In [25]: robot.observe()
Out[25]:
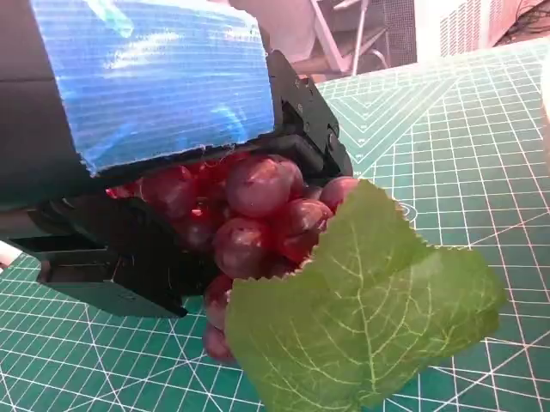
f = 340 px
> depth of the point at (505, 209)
5.3 inches
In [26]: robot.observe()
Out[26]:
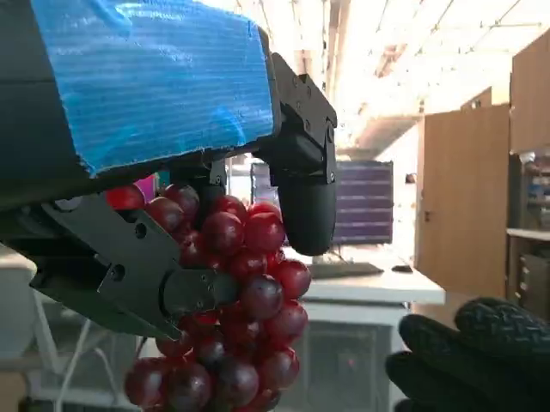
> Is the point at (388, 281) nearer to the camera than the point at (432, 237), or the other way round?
the point at (388, 281)
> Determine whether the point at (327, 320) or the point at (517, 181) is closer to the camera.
the point at (327, 320)
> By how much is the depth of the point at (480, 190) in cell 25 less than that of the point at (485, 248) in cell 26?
146.7 inches
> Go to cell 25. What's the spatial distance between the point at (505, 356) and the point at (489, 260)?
1.4 inches
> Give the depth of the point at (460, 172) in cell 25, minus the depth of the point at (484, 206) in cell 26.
-145.8 inches
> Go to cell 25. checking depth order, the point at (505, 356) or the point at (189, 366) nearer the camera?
the point at (505, 356)
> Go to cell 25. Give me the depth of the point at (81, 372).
5.2 inches
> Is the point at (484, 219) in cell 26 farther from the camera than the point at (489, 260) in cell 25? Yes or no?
yes
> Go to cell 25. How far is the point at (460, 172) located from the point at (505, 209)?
1.3 inches
